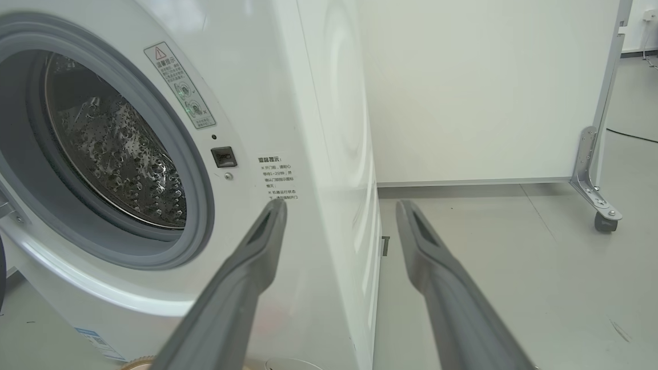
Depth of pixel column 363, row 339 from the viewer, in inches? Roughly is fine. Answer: 17 inches or so.
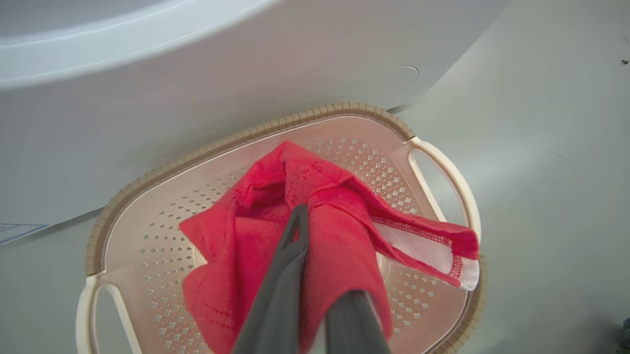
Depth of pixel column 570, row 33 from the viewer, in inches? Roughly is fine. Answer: 18 inches or so.
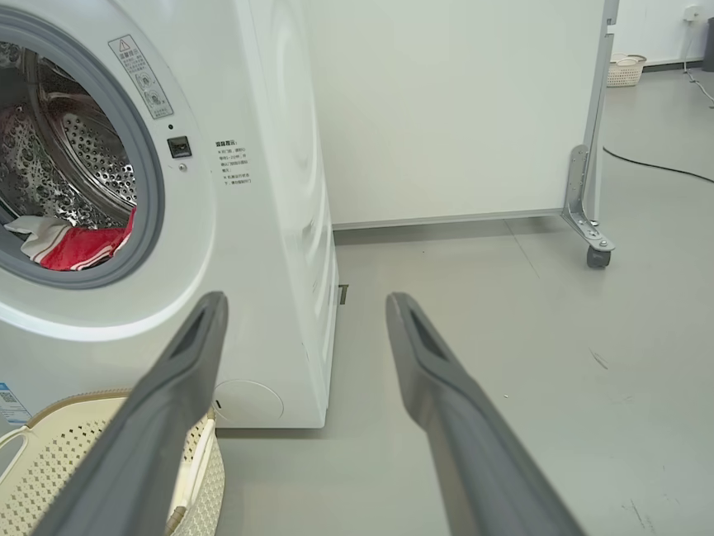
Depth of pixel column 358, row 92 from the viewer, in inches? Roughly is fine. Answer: 38 inches or so.
